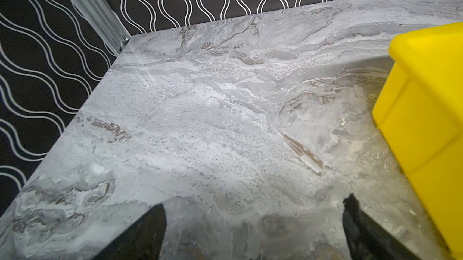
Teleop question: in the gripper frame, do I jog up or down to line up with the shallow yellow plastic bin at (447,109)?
up
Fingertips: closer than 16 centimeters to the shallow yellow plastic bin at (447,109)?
yes
